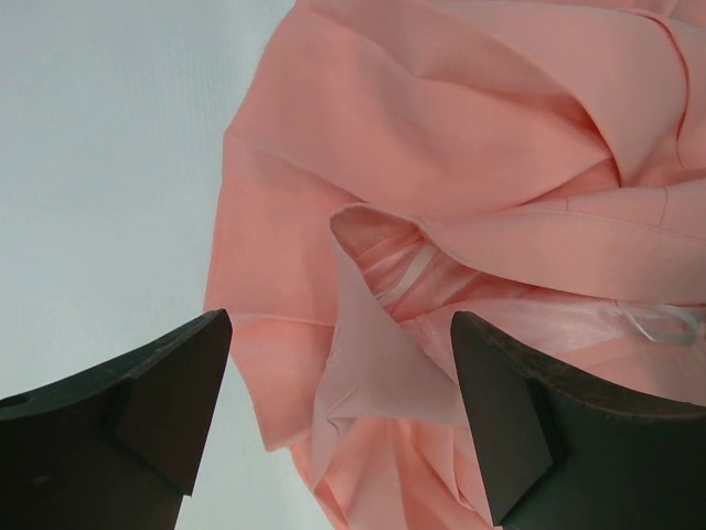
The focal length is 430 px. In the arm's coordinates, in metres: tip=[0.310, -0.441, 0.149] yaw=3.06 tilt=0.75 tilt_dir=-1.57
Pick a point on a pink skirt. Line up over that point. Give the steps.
Pink skirt: at (441, 133)
Where the gripper would land: (354, 286)
Offset right in the picture ≈ 0.048 m
Offset up in the picture ≈ 0.081 m
Picture right, in the arm's axes = (cos(yaw), sin(yaw)) = (cos(3.06), sin(3.06)) = (-0.997, 0.082)
Picture up, in the arm's axes = (-sin(yaw), cos(yaw)) = (-0.082, -0.997)
Move = offset right * picture right + offset up * picture up = 0.048 * (-0.997, 0.082) + 0.081 * (-0.082, -0.997) = (-0.054, -0.077) m
Target = tip + move = (0.310, -0.441) + (-0.054, -0.077) = (0.256, -0.518) m
Distance to move = sqrt((-0.054)^2 + (-0.077)^2) = 0.094 m
Lined up to begin with (within 0.02 m)? 0.094 >= 0.02, so no
